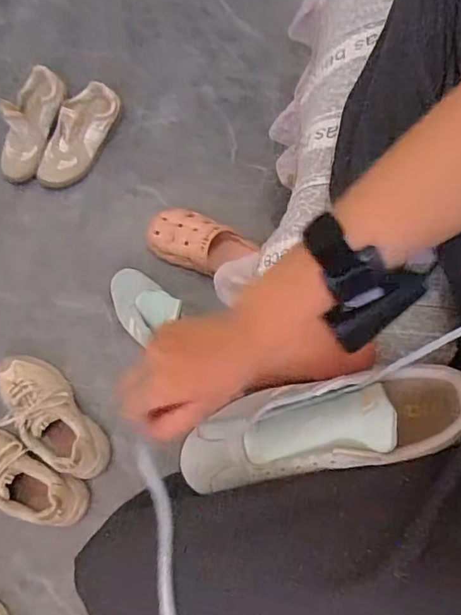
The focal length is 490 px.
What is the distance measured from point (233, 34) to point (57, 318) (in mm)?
700

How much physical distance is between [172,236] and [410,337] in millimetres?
631

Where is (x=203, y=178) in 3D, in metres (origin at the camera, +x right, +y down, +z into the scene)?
(-0.058, -0.271, 1.051)

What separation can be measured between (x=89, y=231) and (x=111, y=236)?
0.044m

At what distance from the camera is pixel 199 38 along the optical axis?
110.2 cm

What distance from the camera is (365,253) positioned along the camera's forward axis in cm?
29.7

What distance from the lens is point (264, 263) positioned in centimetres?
56.2

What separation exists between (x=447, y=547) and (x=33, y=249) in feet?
2.914

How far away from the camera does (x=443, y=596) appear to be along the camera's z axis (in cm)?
32.9

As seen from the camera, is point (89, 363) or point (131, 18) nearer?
point (89, 363)

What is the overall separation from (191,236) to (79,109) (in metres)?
0.329

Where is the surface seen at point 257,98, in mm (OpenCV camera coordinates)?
(55, -432, 1046)

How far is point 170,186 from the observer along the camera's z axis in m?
1.050

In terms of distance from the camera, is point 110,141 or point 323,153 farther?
point 110,141

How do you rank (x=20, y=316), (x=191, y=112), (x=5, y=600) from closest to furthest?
(x=5, y=600)
(x=20, y=316)
(x=191, y=112)

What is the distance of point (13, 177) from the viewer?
3.221 feet

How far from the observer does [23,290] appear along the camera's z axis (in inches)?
37.63

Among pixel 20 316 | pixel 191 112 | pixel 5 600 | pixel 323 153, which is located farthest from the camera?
pixel 191 112

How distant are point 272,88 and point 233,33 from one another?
15.0 centimetres

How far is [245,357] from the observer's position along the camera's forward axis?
331 mm

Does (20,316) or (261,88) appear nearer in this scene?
(20,316)

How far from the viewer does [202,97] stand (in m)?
1.041

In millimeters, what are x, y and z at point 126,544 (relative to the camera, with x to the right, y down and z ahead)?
(-94, 215, 439)
